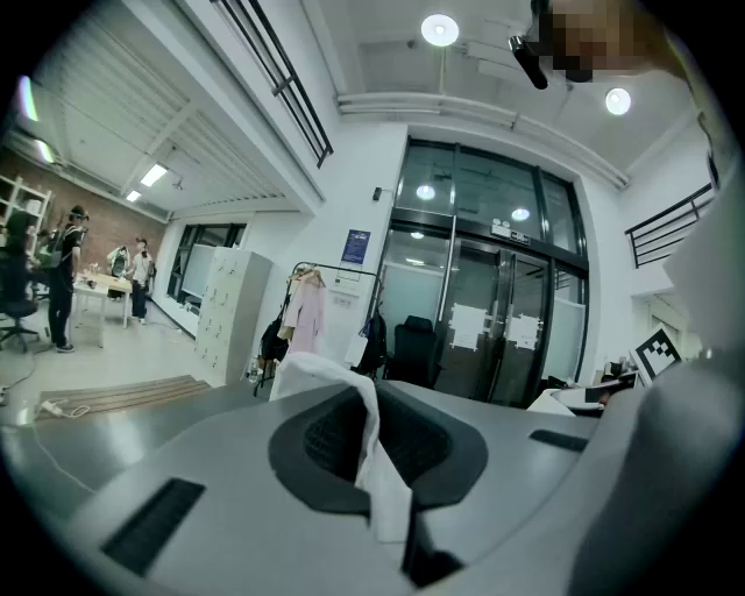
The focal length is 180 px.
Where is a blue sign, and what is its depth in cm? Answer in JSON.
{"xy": [356, 246], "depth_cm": 224.9}
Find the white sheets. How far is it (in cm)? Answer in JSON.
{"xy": [467, 327], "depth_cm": 219.8}
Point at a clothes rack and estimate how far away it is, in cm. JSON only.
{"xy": [335, 268], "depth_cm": 213.1}
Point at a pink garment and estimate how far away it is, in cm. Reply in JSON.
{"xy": [304, 320], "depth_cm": 172.3}
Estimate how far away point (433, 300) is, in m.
2.36
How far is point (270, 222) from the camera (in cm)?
260.8
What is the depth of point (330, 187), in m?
2.49
